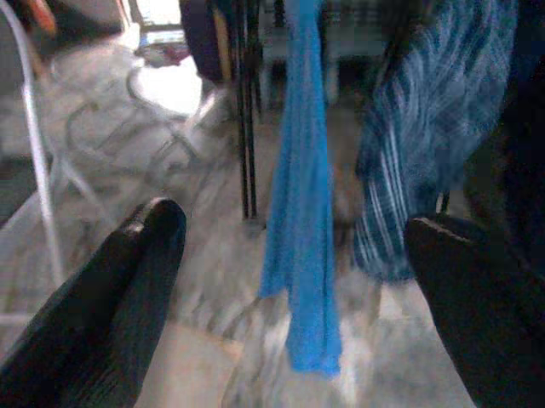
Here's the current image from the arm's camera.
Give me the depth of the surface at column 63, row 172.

The surface at column 63, row 172 is at a depth of 0.710 m.

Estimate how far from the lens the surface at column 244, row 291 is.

The distance between the camera and the surface at column 244, row 291 comes out to 0.909 m.

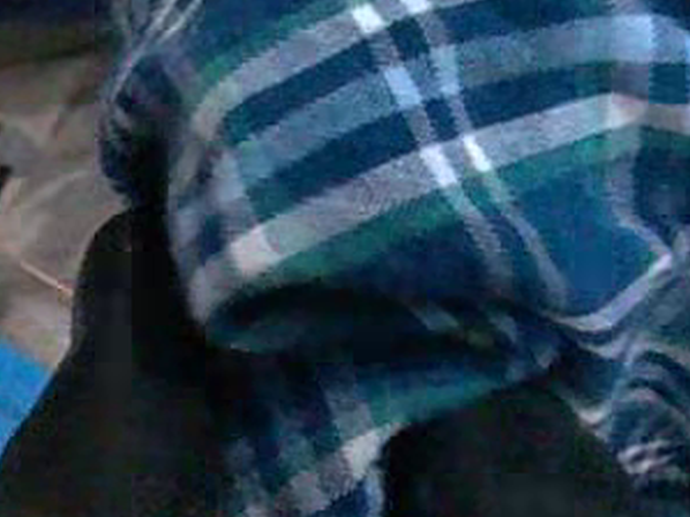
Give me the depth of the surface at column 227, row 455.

The surface at column 227, row 455 is at a depth of 0.065 m.

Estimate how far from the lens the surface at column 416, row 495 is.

The distance between the camera and the surface at column 416, row 495 comes out to 0.064 m.

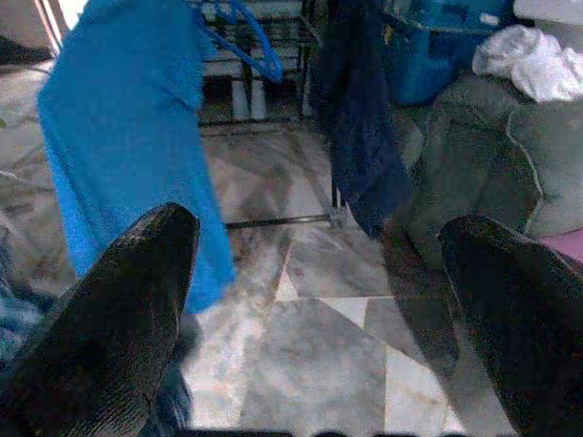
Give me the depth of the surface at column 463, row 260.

The surface at column 463, row 260 is at a depth of 0.092 m.

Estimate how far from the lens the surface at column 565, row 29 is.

The distance between the camera and the surface at column 565, row 29 comes out to 0.729 m.

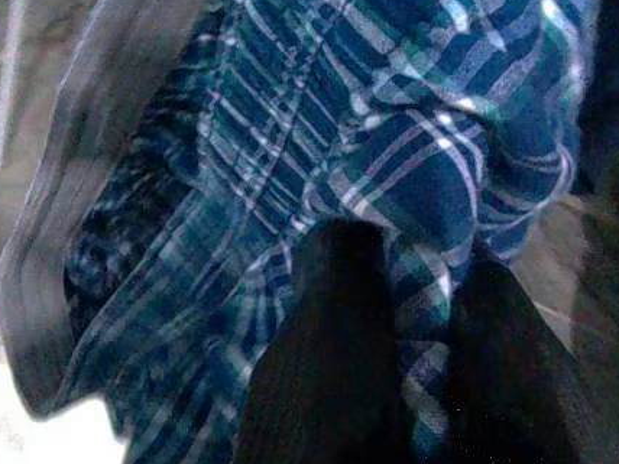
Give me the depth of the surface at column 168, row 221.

The surface at column 168, row 221 is at a depth of 0.156 m.

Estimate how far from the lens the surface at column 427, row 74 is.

The distance between the camera and the surface at column 427, row 74 comes out to 0.076 m.

